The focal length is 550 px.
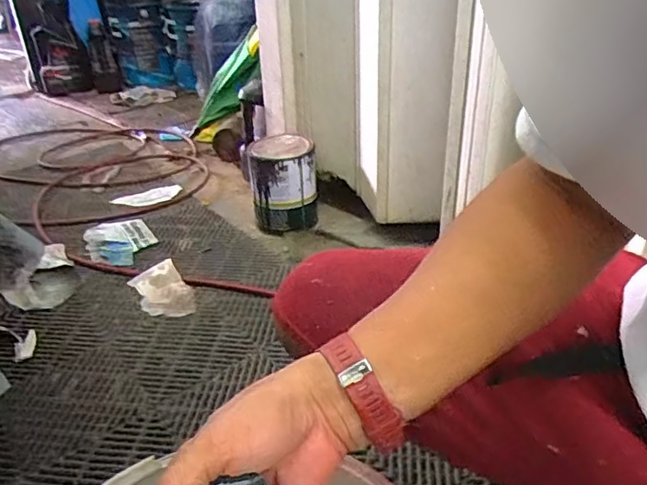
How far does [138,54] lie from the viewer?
7.929ft

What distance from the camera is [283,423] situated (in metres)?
0.321

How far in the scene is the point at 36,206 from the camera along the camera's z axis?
1474mm

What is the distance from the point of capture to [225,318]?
3.501 ft

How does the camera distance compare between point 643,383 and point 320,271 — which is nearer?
point 643,383

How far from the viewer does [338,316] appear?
0.490m

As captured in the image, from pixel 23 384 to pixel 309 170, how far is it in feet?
2.375

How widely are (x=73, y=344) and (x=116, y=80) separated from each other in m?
1.721

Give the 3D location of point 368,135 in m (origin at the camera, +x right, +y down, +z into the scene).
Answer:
(0.107, -0.254, 1.309)

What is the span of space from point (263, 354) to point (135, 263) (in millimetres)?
428

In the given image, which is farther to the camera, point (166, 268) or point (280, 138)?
point (280, 138)

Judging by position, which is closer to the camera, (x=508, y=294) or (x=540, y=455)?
(x=508, y=294)

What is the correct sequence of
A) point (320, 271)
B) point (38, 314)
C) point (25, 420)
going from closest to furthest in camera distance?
point (320, 271) → point (25, 420) → point (38, 314)

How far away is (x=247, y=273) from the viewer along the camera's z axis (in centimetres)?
119.3

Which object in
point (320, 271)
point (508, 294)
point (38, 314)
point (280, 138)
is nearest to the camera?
point (508, 294)

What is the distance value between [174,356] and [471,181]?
620mm

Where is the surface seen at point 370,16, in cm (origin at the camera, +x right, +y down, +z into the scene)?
(9.9, -47.8, 116.6)

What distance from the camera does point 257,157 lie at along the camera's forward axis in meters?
1.275

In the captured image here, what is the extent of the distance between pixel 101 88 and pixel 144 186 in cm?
105.1

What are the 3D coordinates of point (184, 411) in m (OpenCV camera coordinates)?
(-0.220, 0.269, 0.873)

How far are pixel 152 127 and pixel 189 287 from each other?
109.0 cm

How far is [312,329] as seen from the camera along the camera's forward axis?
49.1 cm

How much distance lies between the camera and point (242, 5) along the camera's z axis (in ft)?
7.437
